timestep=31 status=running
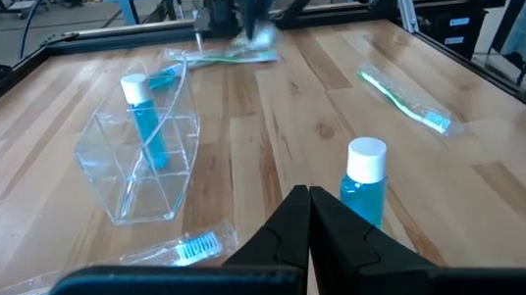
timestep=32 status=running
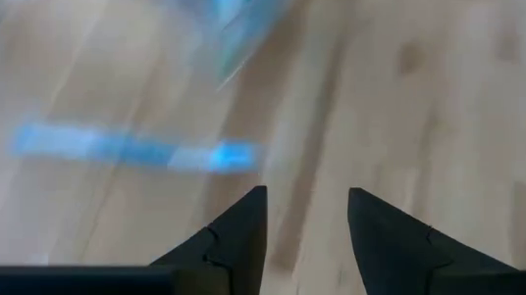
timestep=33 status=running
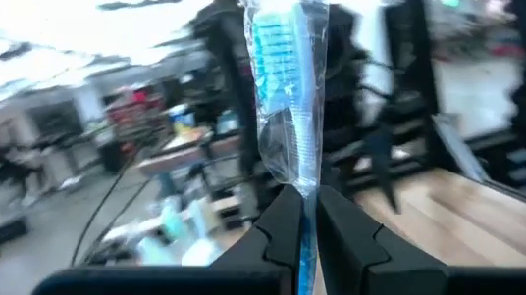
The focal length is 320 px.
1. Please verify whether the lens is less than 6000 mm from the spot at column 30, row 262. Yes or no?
Yes
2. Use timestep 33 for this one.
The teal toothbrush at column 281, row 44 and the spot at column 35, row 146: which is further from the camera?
The spot at column 35, row 146
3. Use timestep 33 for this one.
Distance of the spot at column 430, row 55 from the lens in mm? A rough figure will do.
600 mm
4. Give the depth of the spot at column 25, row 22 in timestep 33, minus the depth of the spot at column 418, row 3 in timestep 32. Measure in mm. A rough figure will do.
3566 mm
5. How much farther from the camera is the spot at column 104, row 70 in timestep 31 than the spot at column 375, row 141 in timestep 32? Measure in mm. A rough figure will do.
261 mm
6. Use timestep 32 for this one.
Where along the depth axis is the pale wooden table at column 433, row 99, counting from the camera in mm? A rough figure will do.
312 mm
